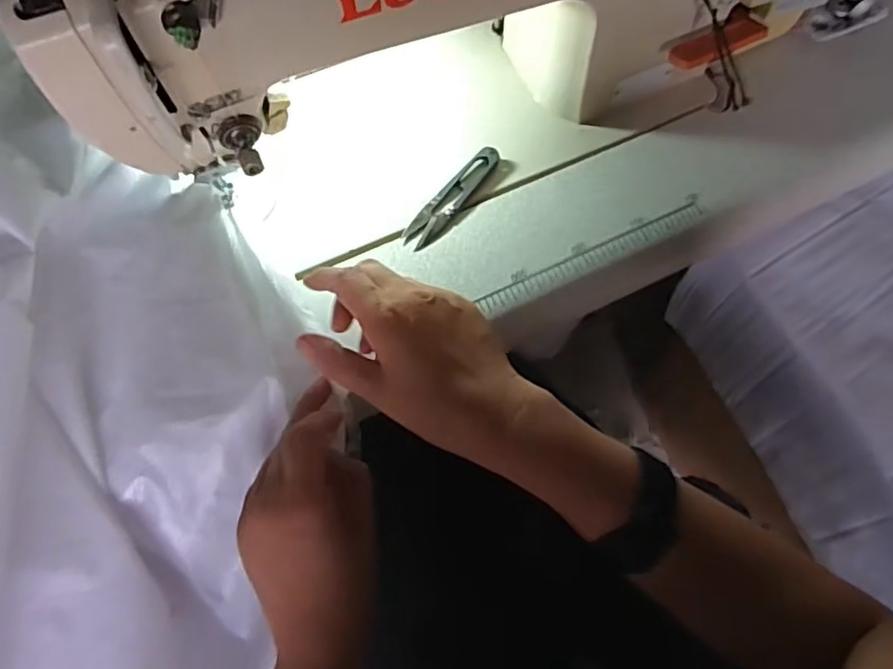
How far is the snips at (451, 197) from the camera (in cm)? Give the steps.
Edge pixels: (497, 150), (404, 245)
Actual span: about 10.4 cm
Apparent span = sqrt((497 - 404)^2 + (245 - 150)^2) = 133 px
Focal length: about 630 px
Depth = focal length * actual span / apparent span = 630 * 10.4 / 133 = 49.3 cm
